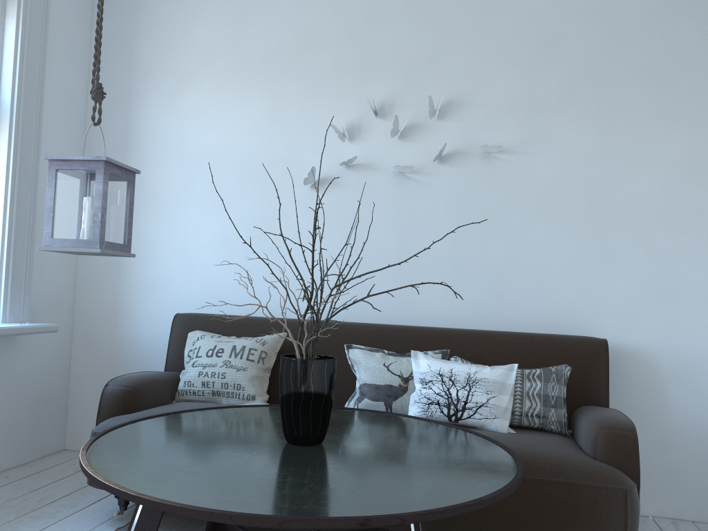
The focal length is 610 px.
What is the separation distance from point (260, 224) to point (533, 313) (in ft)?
4.95

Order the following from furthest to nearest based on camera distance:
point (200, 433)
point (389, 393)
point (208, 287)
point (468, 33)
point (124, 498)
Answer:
point (208, 287)
point (468, 33)
point (389, 393)
point (200, 433)
point (124, 498)

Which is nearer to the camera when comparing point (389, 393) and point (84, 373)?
point (389, 393)

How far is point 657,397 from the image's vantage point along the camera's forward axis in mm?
2902

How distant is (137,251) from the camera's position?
11.5ft

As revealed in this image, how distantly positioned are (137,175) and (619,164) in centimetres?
259

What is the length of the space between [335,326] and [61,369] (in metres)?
1.66

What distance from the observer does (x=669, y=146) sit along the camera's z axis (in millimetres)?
2935

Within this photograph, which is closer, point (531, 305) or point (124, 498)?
point (124, 498)

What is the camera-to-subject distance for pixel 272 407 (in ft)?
8.15

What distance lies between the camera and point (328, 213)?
129 inches

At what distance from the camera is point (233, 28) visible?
3.43 meters

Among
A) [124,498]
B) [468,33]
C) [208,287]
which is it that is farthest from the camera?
[208,287]

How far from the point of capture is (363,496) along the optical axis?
4.73 ft

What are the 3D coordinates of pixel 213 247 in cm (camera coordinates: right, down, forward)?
(-78, -16, 340)

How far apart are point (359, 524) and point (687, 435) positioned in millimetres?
2229

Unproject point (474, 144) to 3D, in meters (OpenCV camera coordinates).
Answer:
(0.62, -0.67, 3.13)

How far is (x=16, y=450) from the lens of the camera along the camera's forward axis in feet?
10.4

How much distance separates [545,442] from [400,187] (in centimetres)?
148

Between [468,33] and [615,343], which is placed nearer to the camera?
[615,343]

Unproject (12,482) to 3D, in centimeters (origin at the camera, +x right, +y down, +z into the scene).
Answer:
(-162, 98, 291)

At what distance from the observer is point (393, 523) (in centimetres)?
131

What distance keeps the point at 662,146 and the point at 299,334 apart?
208cm
